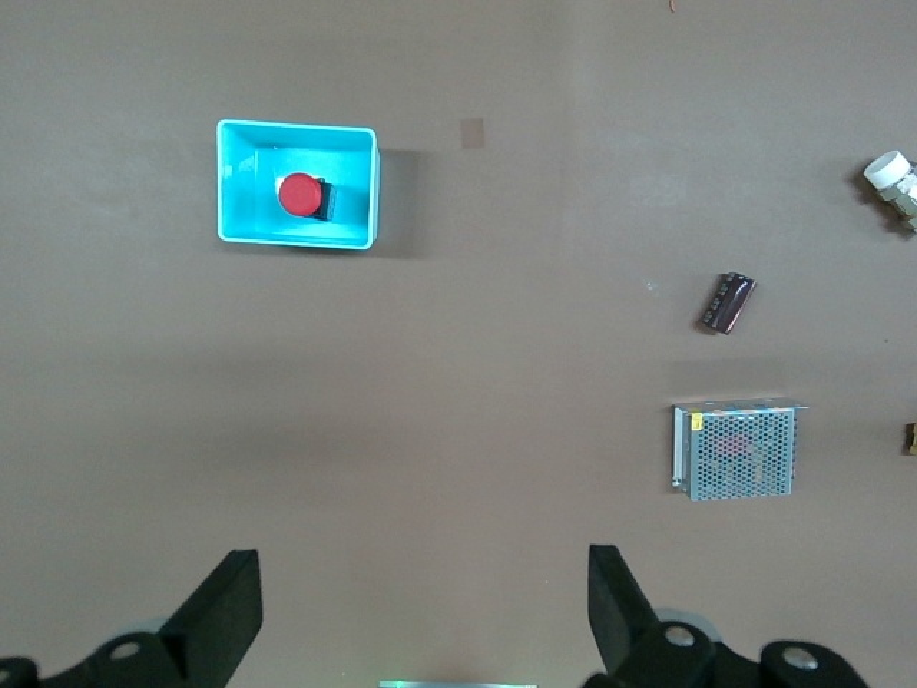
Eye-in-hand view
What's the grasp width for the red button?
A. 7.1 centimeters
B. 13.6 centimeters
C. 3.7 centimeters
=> C. 3.7 centimeters
